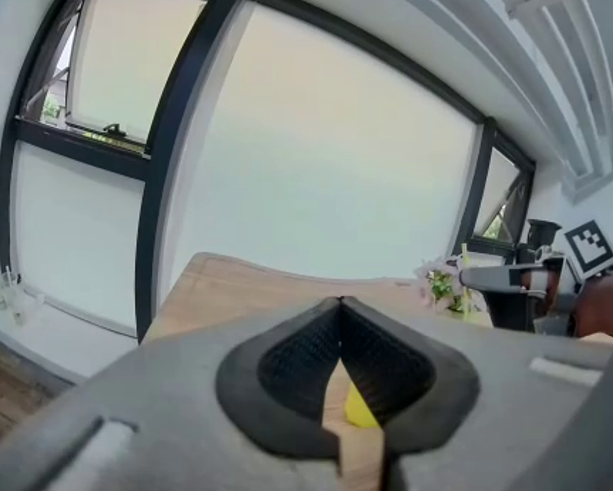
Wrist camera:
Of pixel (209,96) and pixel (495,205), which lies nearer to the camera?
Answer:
Pixel (209,96).
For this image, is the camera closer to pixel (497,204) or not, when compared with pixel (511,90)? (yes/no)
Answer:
No.
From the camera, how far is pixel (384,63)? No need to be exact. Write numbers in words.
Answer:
Seventy-nine centimetres.
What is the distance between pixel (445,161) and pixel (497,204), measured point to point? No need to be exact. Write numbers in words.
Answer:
Ninety-one centimetres.
